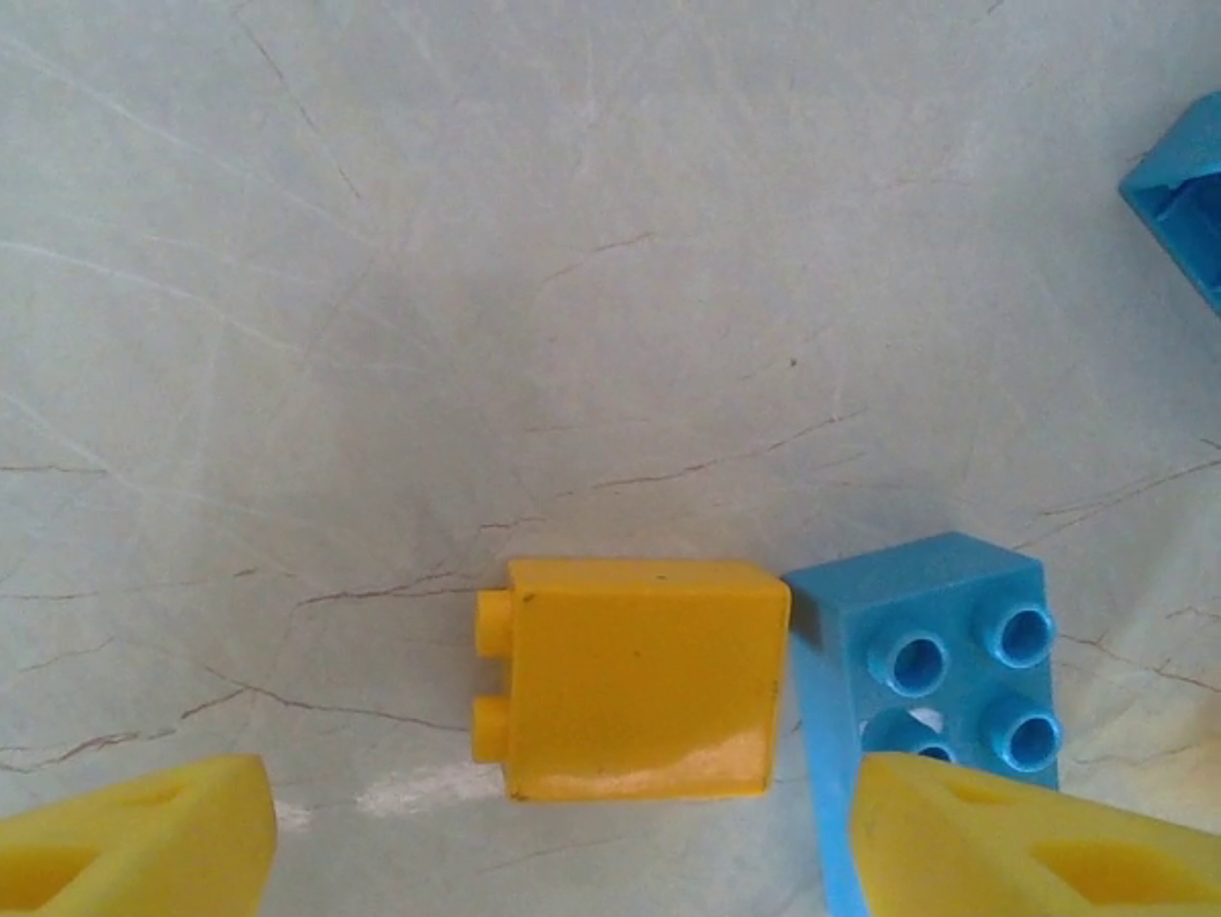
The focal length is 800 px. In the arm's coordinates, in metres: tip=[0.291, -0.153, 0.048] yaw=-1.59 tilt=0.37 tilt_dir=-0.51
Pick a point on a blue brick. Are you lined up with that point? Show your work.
Blue brick: pixel (936, 674)
Going straight down, the gripper lands at: (539, 736)
Error right in the picture ≈ 0.053 m
Error up in the picture ≈ 0.009 m
Picture right, in the arm's axes = (cos(yaw), sin(yaw)) = (cos(-1.59), sin(-1.59)) = (-0.019, -1.000)
Picture up, in the arm's axes = (-sin(yaw), cos(yaw)) = (1.000, -0.019)
Move = error right × picture right + error up × picture up = 0.053 × (-0.019, -1.000) + 0.009 × (1.000, -0.019) = (0.008, -0.053) m
New position = tip + move = (0.291, -0.153) + (0.008, -0.053) = (0.299, -0.206) m
Length of the move = √(0.008² + (-0.053)²) = 0.054 m
Lined up (within 0.02 m)? 0.054 ≥ 0.02, so no
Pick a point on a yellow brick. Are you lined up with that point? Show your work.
Yellow brick: pixel (629, 681)
Going straight down, the gripper lands at: (539, 736)
Error right in the picture ≈ 0.013 m
Error up in the picture ≈ 0.007 m
Picture right, in the arm's axes = (cos(yaw), sin(yaw)) = (cos(-1.59), sin(-1.59)) = (-0.019, -1.000)
Picture up, in the arm's axes = (-sin(yaw), cos(yaw)) = (1.000, -0.019)
Move = error right × picture right + error up × picture up = 0.013 × (-0.019, -1.000) + 0.007 × (1.000, -0.019) = (0.007, -0.013) m
New position = tip + move = (0.291, -0.153) + (0.007, -0.013) = (0.298, -0.166) m
Length of the move = √(0.007² + (-0.013)²) = 0.015 m
Lined up (within 0.02 m)? 0.015 < 0.02, so yes
